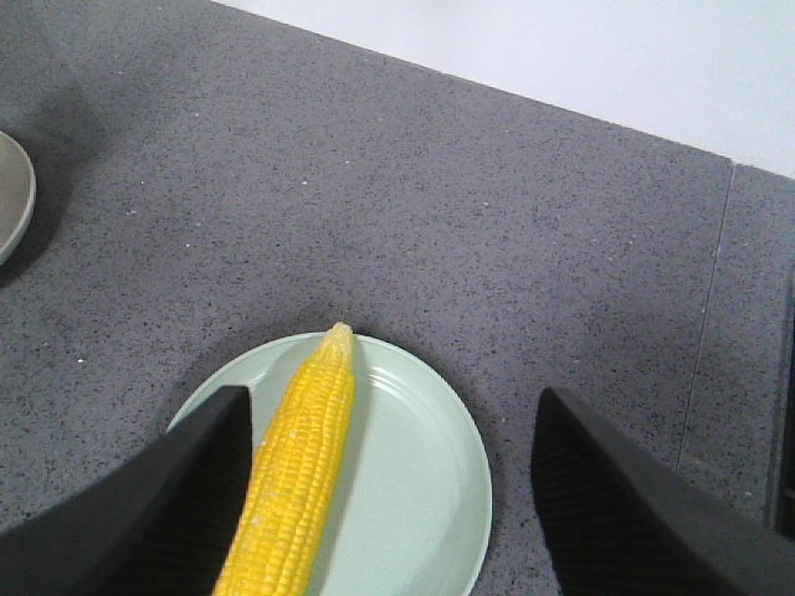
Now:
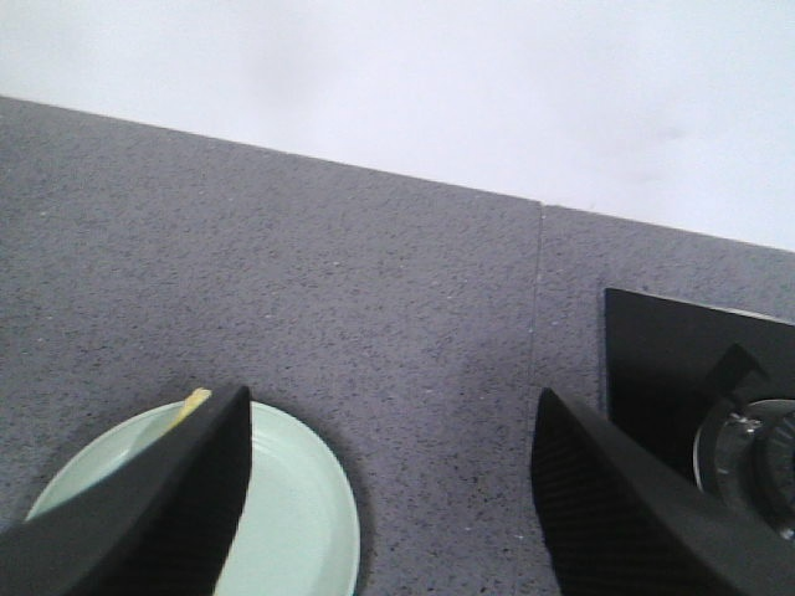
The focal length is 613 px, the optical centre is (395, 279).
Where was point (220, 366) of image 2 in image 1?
[358, 299]
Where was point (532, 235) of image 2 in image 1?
[716, 198]
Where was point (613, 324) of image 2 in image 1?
out of view
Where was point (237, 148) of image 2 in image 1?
[392, 63]
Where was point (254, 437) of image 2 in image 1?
[388, 381]
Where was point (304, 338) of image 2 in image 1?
[446, 282]
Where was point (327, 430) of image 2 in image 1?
[462, 385]
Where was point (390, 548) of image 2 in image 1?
[520, 523]
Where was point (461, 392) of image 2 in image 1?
[613, 369]
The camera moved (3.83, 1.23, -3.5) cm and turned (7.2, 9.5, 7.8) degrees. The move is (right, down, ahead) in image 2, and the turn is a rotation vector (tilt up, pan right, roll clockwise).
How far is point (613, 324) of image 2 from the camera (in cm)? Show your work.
Same point in image 1: out of view, so can't triangulate
Depth by eye ≈ 52.4 cm
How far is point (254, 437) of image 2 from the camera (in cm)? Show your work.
Same point in image 1: (388, 381)
Lens distortion: small
Corrected for the turn = (388, 381) rotated by (-7.2, -9.5, -7.8) degrees = (304, 471)
Parallax in x = 304 - 254 = 50 px
Pixels from centre = 304 - 395 = -91 px
Depth = (focal length * move right - pixels from centre * move ahead) / parallax = (613 * 3.83 - (-91) * (-3.5)) / 50 = (2347.79 - 318.5) / 50 = 2029.29 / 50 = 40.6 cm
